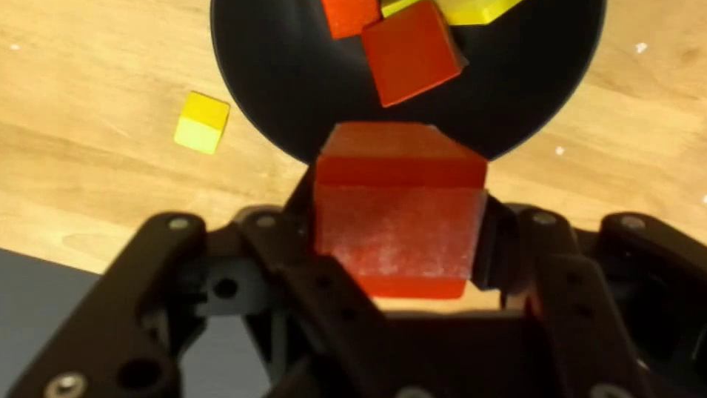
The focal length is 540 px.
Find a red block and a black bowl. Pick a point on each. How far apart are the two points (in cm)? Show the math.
Red block: at (412, 53), depth ≈ 27.6 cm
Black bowl: at (297, 78), depth ≈ 31.6 cm
Offset across the image ≈ 5.8 cm
Depth offset = 31.6 − 27.6 = 4.0 cm
Straight-line distance = √(offset across the image² + depth offset²) = √(5.8² + 4.0²) = 7.0 cm
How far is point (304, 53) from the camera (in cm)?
31.5
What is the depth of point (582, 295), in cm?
9.1
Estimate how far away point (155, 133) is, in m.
0.38
